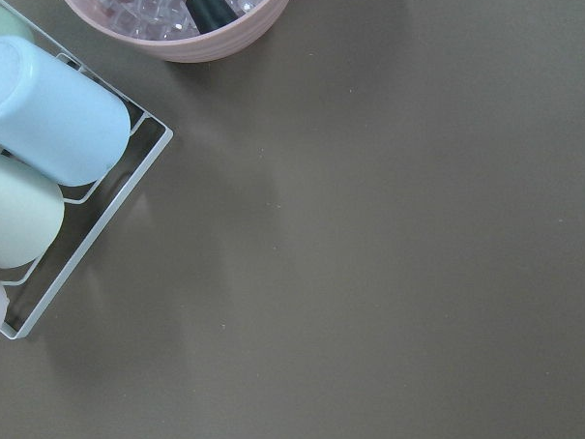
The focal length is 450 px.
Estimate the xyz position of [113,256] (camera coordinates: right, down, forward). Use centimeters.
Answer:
(-15.7, 3.3, 39.4)

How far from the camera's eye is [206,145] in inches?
15.67

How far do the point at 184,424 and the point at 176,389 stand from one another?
0.029 metres

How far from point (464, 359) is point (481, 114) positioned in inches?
7.89

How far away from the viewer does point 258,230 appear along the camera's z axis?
38.5cm

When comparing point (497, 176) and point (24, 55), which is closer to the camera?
point (24, 55)

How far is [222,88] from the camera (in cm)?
40.3

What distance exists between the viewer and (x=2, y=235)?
11.18 inches

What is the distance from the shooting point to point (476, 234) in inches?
14.40

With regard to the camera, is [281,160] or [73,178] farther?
[281,160]

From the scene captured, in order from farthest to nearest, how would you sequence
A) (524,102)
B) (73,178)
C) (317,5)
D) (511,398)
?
(317,5) → (524,102) → (511,398) → (73,178)

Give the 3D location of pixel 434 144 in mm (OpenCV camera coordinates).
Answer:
(119, -63, 378)

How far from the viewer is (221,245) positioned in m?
0.386

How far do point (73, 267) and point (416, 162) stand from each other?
0.311 metres

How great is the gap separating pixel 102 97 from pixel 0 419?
300 mm

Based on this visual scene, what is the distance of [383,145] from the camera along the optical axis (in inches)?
15.05

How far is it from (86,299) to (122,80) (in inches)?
7.88

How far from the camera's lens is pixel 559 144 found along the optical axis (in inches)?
14.49

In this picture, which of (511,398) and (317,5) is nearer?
(511,398)

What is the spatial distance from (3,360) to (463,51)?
0.483 metres

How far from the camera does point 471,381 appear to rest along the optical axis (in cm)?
35.4

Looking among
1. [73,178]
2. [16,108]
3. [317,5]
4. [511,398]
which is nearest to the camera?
[16,108]

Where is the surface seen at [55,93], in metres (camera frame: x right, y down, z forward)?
(-0.138, -0.073, 0.260)
